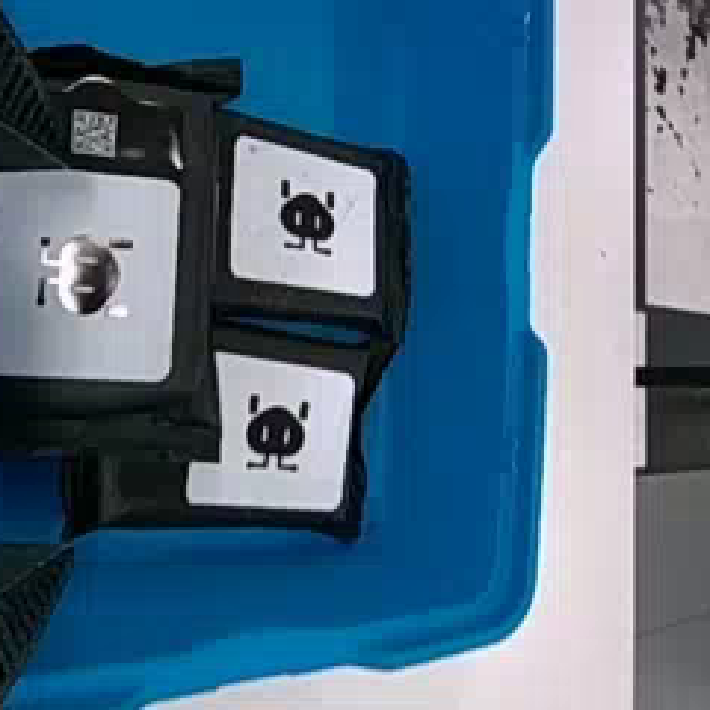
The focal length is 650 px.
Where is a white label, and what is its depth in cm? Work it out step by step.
Location: (306, 196)
Edges: (300, 285), (308, 155)
Span in the image = √((308 − 300)² + (285 − 155)²) = 130 px
Physical span ≈ 5.4 cm
Depth = focal length × physical span / span in the image = 650 × 5.4 / 130 = 27.0 cm
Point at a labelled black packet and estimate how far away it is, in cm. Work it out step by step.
Location: (288, 480)
Edges: (222, 523), (224, 325)
Span in the image = √((224 − 222)² + (523 − 325)²) = 198 px
Physical span ≈ 7.6 cm
Depth = focal length × physical span / span in the image = 650 × 7.6 / 198 = 24.9 cm
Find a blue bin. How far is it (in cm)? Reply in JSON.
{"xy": [199, 610], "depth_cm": 21.4}
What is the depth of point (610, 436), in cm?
39.7
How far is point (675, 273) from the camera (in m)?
1.812
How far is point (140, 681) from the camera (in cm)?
18.0
